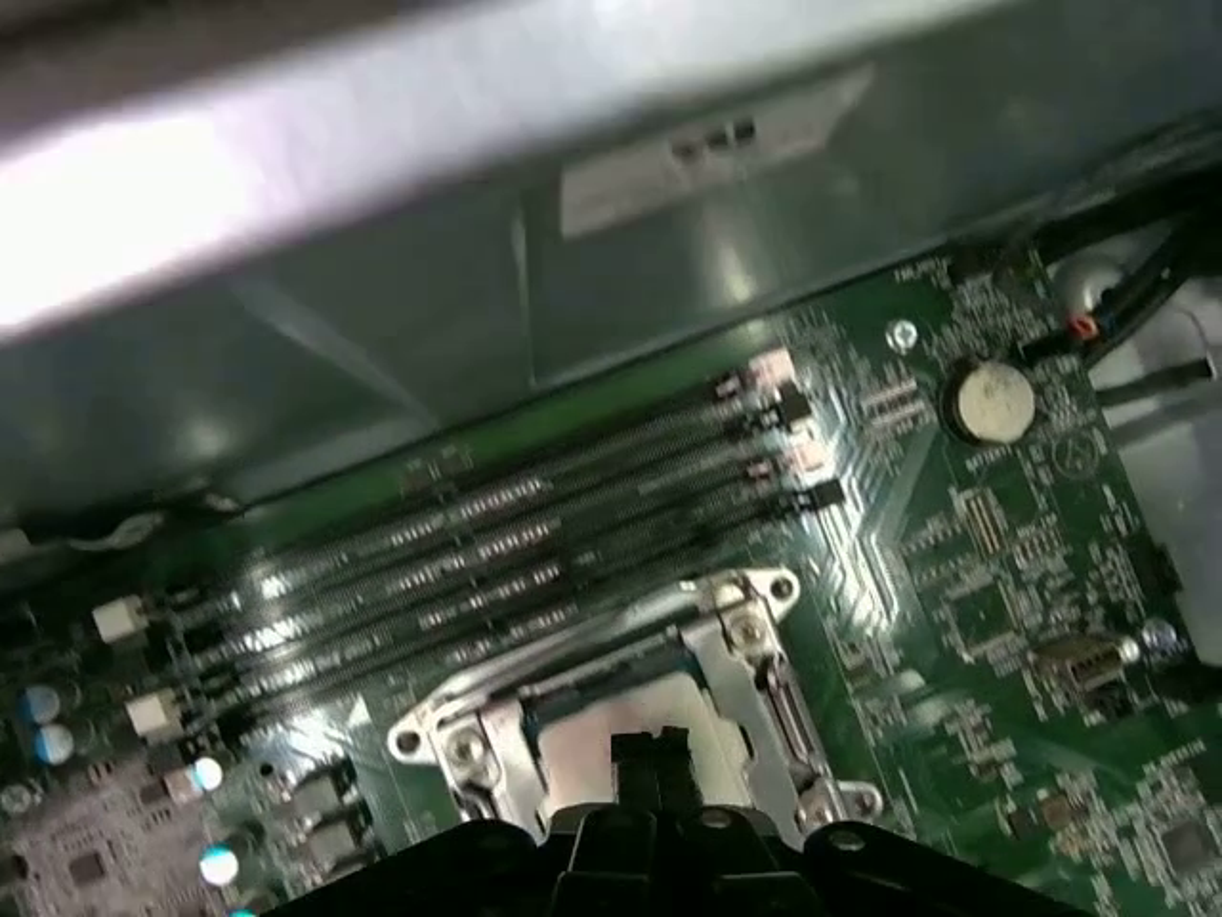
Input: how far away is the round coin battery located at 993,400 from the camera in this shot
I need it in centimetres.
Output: 18.4
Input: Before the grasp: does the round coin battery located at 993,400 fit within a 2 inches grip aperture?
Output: yes
